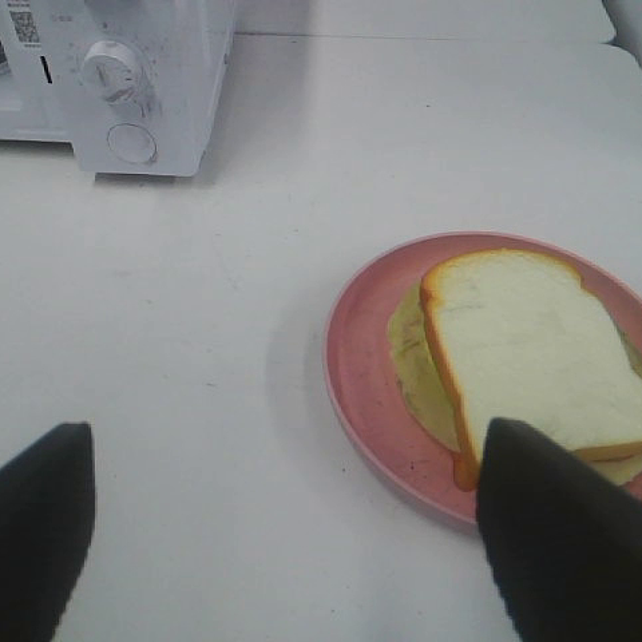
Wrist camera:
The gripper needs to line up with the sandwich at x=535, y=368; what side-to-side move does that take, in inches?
5.4 right
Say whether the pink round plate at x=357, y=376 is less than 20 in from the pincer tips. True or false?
true
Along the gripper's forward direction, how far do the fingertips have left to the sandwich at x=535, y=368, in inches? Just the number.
8.7
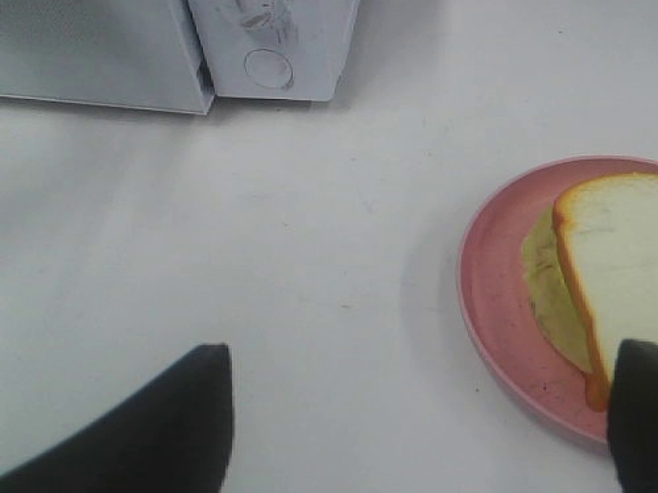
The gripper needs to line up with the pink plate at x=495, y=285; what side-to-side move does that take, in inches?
2.0 right
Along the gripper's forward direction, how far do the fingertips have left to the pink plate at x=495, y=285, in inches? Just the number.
10.7
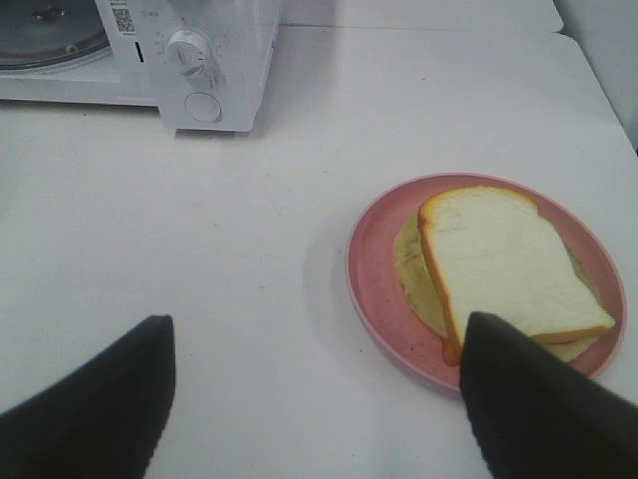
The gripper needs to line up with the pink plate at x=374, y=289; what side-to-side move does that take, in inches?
2.0 right
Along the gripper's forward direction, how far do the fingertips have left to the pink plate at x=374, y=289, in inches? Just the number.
10.1
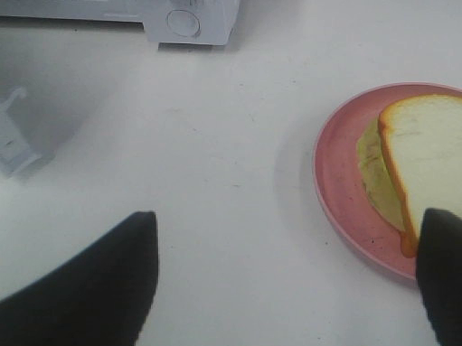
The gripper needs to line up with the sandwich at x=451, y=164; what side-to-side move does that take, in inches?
5.4 right
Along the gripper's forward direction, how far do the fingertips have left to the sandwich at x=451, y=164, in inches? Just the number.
9.0
